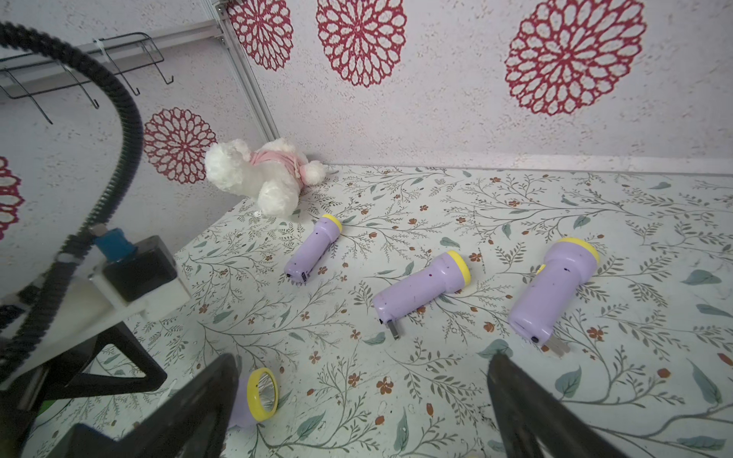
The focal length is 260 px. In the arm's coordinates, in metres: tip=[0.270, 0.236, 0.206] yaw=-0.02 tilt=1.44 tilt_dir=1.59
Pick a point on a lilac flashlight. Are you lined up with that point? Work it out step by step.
Lilac flashlight: at (444, 277)
Going straight down, the gripper lands: below the image
Gap right in the image ≈ 0.055 m
Gap up in the image ≈ 0.173 m
Image right, in the arm's axes = (cos(yaw), sin(yaw)) = (cos(-0.02), sin(-0.02)) = (1.000, -0.020)
Image up, in the arm's axes = (-sin(yaw), cos(yaw)) = (0.020, 1.000)
Move = gap right × image right + gap up × image up = 0.055 × (1.000, -0.020) + 0.173 × (0.020, 1.000) = (0.058, 0.172) m
New position = tip + move = (0.270, 0.236) + (0.058, 0.172) = (0.328, 0.408) m
Distance to move = √(0.058² + 0.172²) = 0.182 m
Lined up (within 0.02 m)? 0.182 ≥ 0.02, so no
